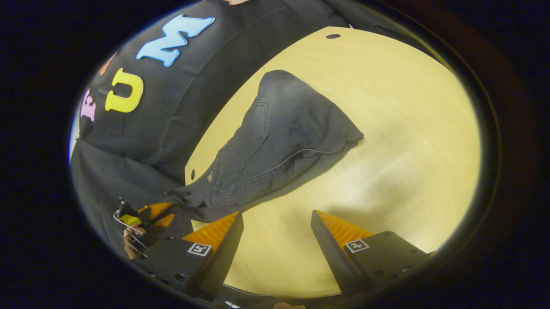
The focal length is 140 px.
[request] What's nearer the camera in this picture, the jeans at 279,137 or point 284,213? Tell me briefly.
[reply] The jeans at 279,137 is nearer.
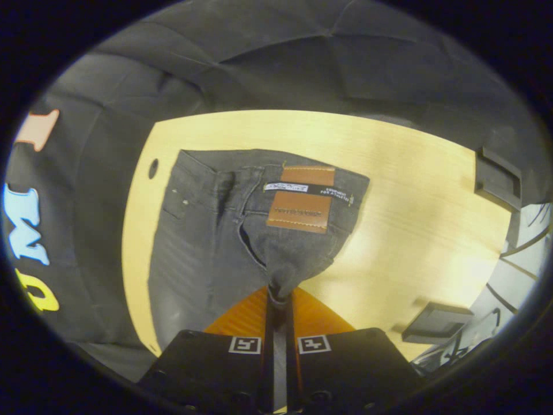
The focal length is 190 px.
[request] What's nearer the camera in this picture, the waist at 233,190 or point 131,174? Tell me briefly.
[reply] The waist at 233,190 is nearer.
